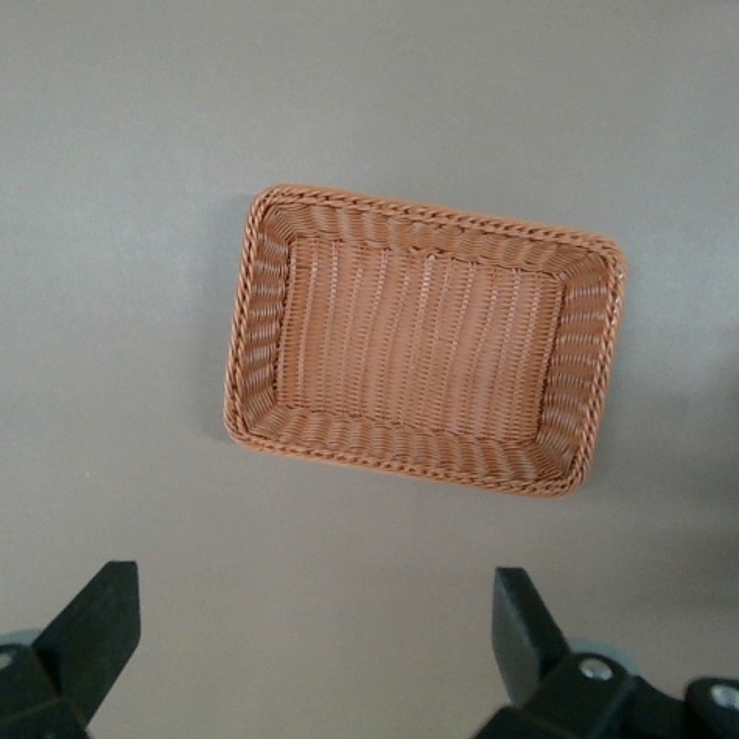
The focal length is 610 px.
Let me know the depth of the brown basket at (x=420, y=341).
approx. 24.0 inches
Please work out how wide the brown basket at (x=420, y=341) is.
approx. 13.4 inches
